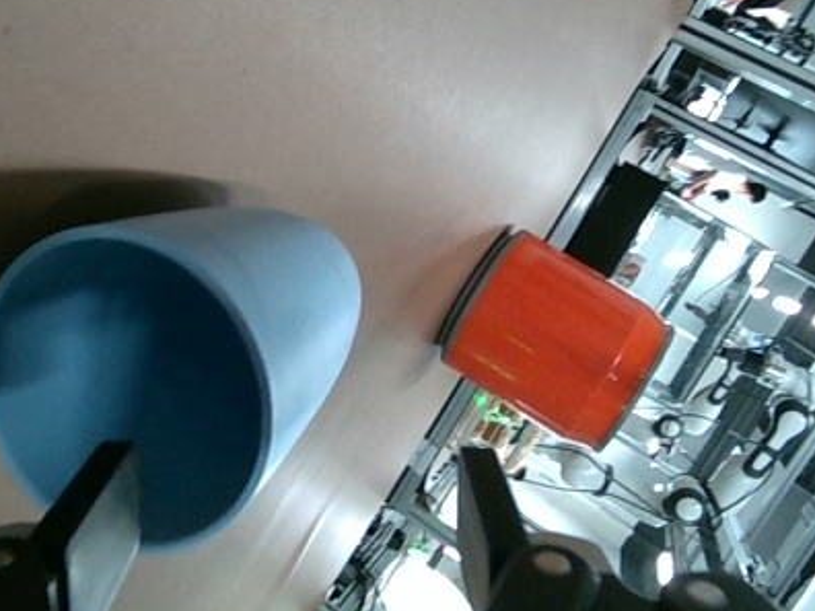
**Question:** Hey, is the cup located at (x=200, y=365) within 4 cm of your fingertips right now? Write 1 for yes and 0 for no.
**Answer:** 0

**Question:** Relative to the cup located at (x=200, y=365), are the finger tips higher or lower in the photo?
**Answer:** lower

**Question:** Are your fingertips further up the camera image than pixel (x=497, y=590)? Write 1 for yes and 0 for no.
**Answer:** 1

